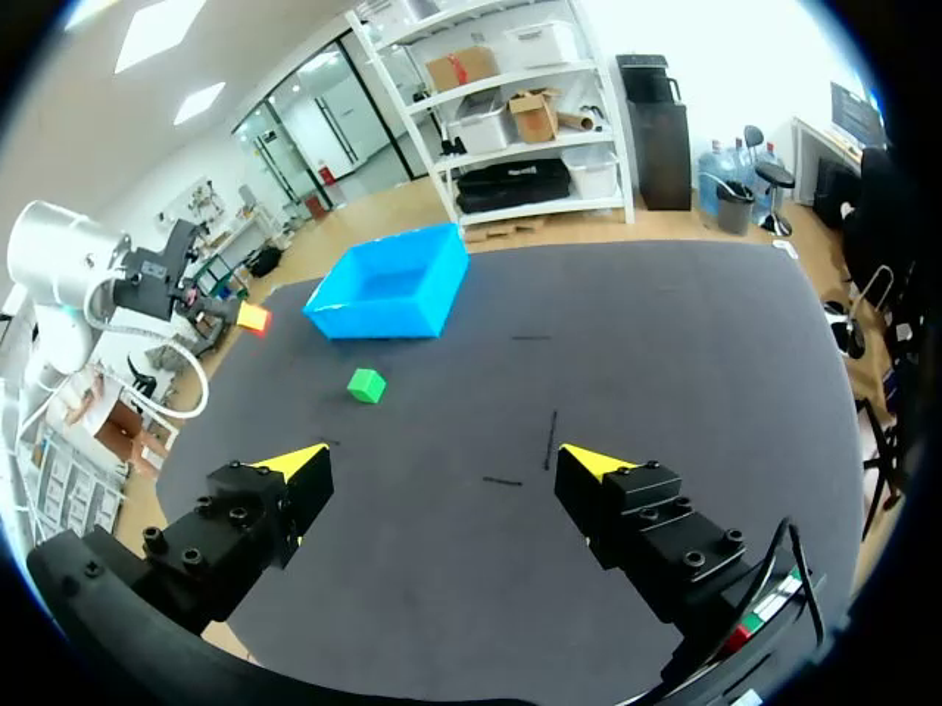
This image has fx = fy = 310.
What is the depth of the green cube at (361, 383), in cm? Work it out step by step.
Real size ≈ 4.6 cm
Edge pixels: (350, 377), (383, 394)
Size in pixels = √((383 − 350)² + (394 − 377)²) = 37 px
Distance from the camera = focal length × real size ÷ size in pixels = 310 × 4.6 ÷ 37 = 38.5 cm
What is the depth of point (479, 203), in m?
1.826
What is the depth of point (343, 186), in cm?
367.4
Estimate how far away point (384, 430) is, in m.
0.340
